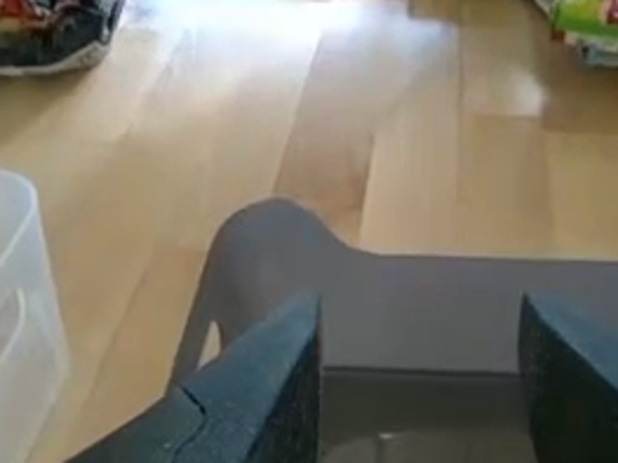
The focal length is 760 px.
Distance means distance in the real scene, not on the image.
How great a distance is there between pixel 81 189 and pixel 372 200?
0.152 metres

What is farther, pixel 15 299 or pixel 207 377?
pixel 15 299

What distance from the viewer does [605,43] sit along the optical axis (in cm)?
42.0

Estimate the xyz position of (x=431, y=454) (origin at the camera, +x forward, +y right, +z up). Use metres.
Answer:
(0.277, 0.044, -0.080)

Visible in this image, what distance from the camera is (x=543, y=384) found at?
0.094 metres

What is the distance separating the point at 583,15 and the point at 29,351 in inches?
13.07

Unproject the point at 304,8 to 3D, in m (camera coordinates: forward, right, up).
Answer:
(0.546, -0.003, 0.162)

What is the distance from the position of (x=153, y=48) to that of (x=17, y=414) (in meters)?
0.301

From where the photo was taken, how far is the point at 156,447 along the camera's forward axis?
0.065 metres

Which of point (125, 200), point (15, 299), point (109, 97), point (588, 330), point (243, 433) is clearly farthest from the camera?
point (109, 97)

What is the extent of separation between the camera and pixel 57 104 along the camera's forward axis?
0.465m

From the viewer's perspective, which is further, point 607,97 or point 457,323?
point 607,97

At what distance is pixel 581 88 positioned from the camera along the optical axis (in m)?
0.449

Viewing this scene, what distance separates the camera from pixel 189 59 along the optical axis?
0.497 metres

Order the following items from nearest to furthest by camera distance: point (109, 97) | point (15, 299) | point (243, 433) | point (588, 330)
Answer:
point (243, 433), point (588, 330), point (15, 299), point (109, 97)

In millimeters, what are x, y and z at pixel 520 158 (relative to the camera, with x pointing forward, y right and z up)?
(402, 114, 39)

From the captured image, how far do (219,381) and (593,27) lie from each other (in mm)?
399

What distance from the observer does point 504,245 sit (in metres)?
0.354

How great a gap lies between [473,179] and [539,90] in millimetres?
99

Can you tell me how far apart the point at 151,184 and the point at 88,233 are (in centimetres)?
4.4

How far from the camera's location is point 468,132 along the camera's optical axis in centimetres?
42.1

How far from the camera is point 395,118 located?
1.425 ft

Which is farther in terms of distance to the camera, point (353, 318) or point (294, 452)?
point (353, 318)
